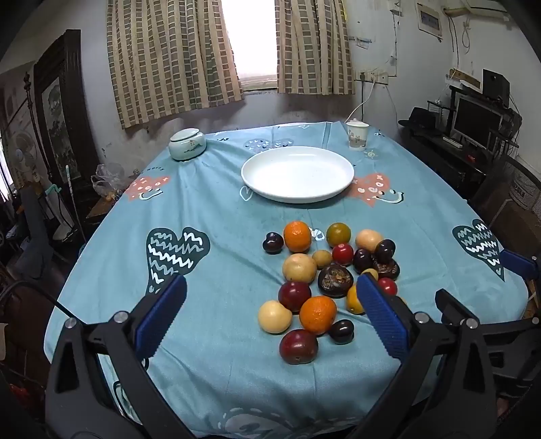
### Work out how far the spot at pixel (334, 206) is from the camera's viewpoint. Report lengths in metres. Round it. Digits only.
0.39

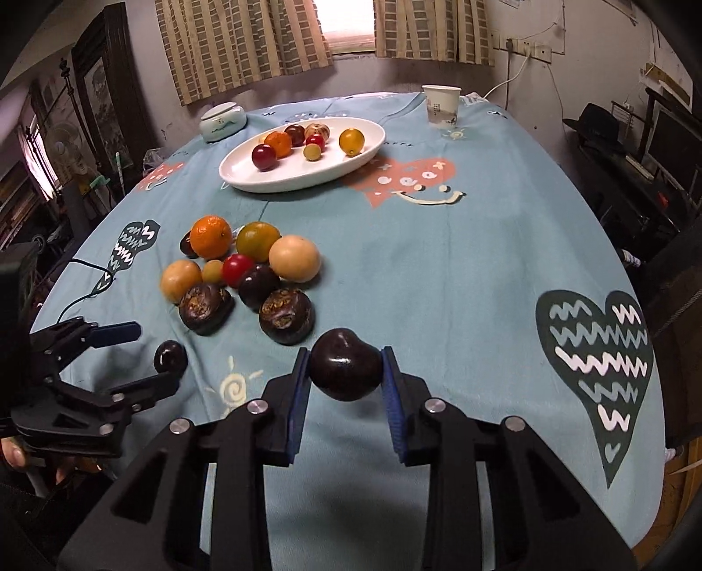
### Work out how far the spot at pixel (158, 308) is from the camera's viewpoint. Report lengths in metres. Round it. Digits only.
0.23

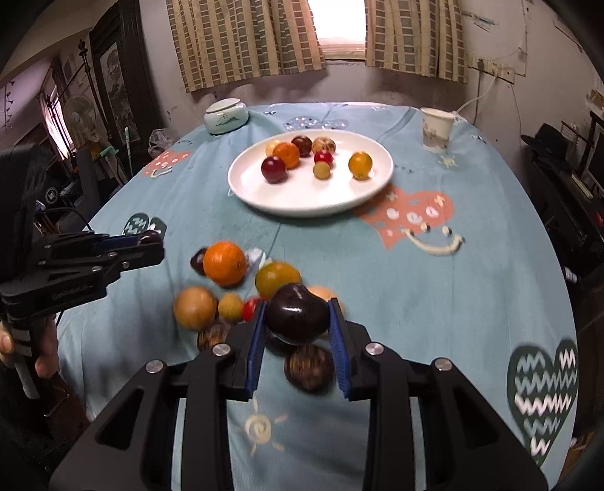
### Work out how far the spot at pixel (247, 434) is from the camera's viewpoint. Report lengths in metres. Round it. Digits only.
0.14

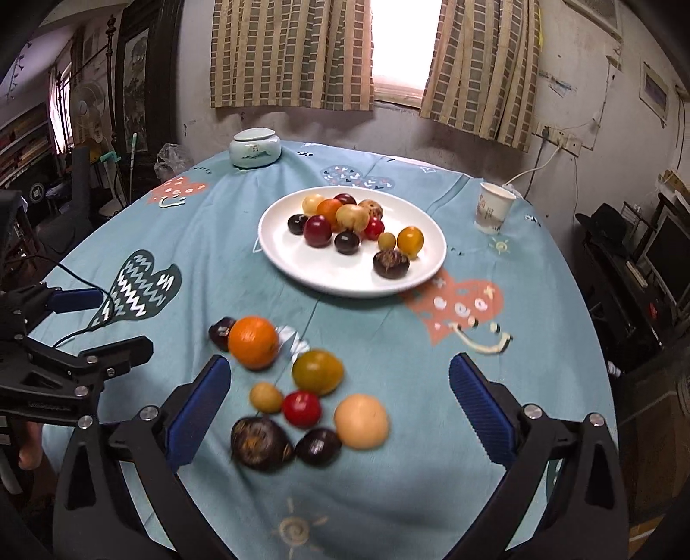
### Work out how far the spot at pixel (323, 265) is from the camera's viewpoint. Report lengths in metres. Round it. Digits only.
0.33

